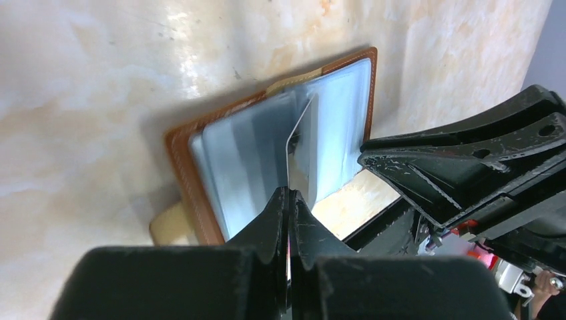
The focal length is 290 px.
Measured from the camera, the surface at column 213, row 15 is 12.9 cm away.
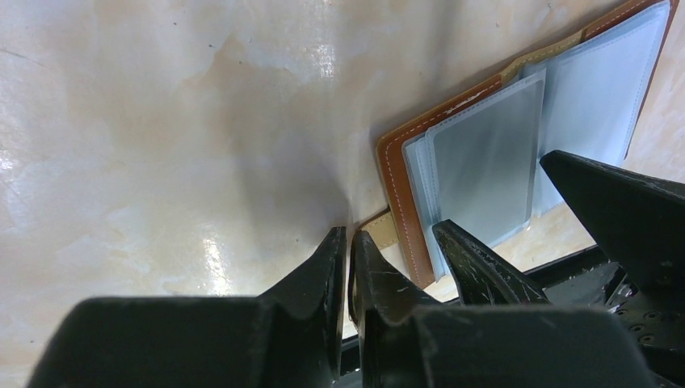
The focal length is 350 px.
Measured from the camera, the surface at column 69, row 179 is 9.6 cm away.
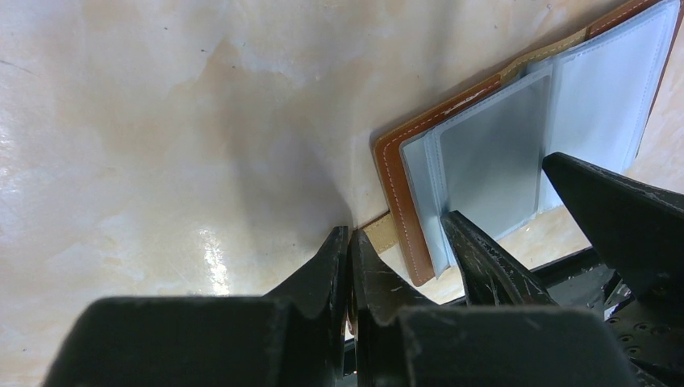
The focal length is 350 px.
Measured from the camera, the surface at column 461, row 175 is 15.4 cm away.
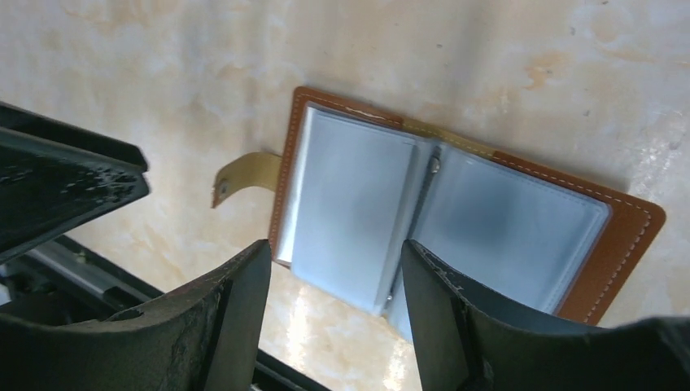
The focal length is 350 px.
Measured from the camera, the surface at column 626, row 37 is 12.1 cm away.
